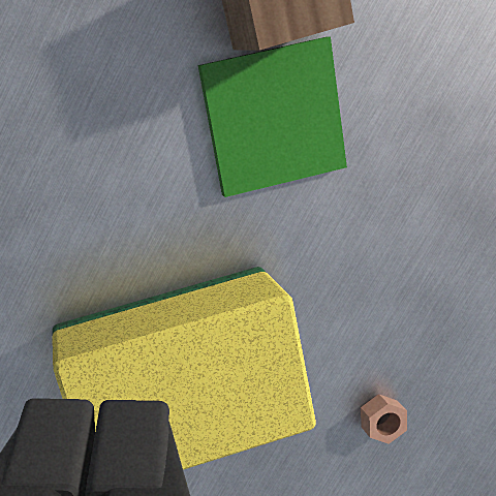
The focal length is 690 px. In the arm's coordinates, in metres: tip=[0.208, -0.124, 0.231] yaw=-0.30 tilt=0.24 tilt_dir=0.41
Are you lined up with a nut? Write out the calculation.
Nut: pixel (390, 425)
Spot straight below the gripper: (62, 187)
Offset right in the picture ≈ 0.156 m
Offset up in the picture ≈ -0.121 m
Picture right, in the arm's axes = (cos(yaw), sin(yaw)) = (cos(-0.30), sin(-0.30)) = (0.955, -0.296)
Picture up, in the arm's axes = (-sin(yaw), cos(yaw)) = (0.296, 0.955)
Move = offset right × picture right + offset up × picture up = 0.156 × (0.955, -0.296) + (-0.121) × (0.296, 0.955) = (0.113, -0.162) m
Goal = tip + move = (0.208, -0.124) + (0.113, -0.162) = (0.321, -0.286) m
Distance to move = √(0.113² + (-0.162)²) = 0.198 m
Lined up (within 0.02 m)? 0.198 ≥ 0.02, so no
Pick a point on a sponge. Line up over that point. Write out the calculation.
Sponge: pixel (196, 363)
Spot straight below the gripper: (62, 187)
Offset right in the picture ≈ 0.049 m
Offset up in the picture ≈ -0.063 m
Picture right, in the arm's axes = (cos(yaw), sin(yaw)) = (cos(-0.30), sin(-0.30)) = (0.955, -0.296)
Picture up, in the arm's axes = (-sin(yaw), cos(yaw)) = (0.296, 0.955)
Move = offset right × picture right + offset up × picture up = 0.049 × (0.955, -0.296) + (-0.063) × (0.296, 0.955) = (0.028, -0.075) m
Goal = tip + move = (0.208, -0.124) + (0.028, -0.075) = (0.236, -0.199) m
Distance to move = √(0.028² + (-0.075)²) = 0.080 m
Already lined up (within 0.02 m)? 0.080 ≥ 0.02, so no
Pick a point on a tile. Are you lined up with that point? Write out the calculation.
Tile: pixel (274, 116)
Spot straight below the gripper: (62, 187)
Offset right in the picture ≈ 0.087 m
Offset up in the picture ≈ 0.029 m
Picture right, in the arm's axes = (cos(yaw), sin(yaw)) = (cos(-0.30), sin(-0.30)) = (0.955, -0.296)
Picture up, in the arm's axes = (-sin(yaw), cos(yaw)) = (0.296, 0.955)
Move = offset right × picture right + offset up × picture up = 0.087 × (0.955, -0.296) + 0.029 × (0.296, 0.955) = (0.092, 0.002) m
Goal = tip + move = (0.208, -0.124) + (0.092, 0.002) = (0.300, -0.122) m
Distance to move = √(0.092² + 0.002²) = 0.092 m
Lined up (within 0.02 m)? 0.092 ≥ 0.02, so no
